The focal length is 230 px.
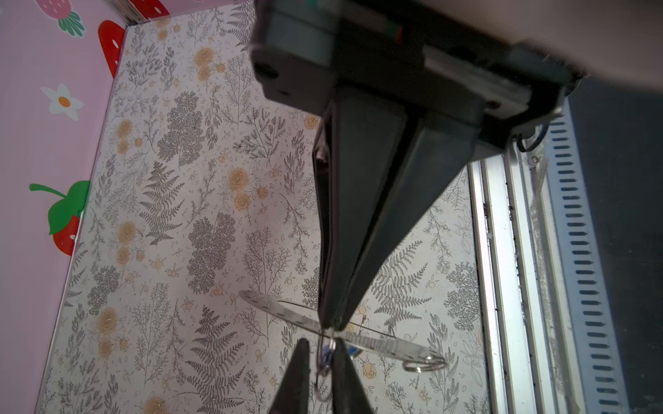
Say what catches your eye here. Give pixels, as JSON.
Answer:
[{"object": "blue key", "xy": [326, 353]}]

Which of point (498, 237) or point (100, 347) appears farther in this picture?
point (100, 347)

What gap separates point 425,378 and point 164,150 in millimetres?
572

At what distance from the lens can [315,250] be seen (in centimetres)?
35.9

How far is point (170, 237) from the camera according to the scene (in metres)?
0.42

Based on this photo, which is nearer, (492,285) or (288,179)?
(492,285)

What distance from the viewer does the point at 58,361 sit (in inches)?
16.40

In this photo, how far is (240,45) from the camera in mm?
474

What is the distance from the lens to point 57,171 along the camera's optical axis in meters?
0.46

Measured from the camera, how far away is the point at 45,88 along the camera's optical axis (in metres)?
0.45

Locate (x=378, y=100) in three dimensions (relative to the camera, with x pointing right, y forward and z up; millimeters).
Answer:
(16, 64, 30)

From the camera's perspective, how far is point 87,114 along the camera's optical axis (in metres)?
0.51

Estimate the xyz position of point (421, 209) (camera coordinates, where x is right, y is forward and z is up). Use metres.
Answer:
(0.033, 0.076, 0.002)

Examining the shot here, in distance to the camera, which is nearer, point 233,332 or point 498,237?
point 498,237

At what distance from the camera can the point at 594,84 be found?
0.32 m

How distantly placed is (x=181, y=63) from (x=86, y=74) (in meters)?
0.22

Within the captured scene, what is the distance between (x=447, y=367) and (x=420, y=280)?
103mm

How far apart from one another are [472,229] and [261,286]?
32.1 centimetres
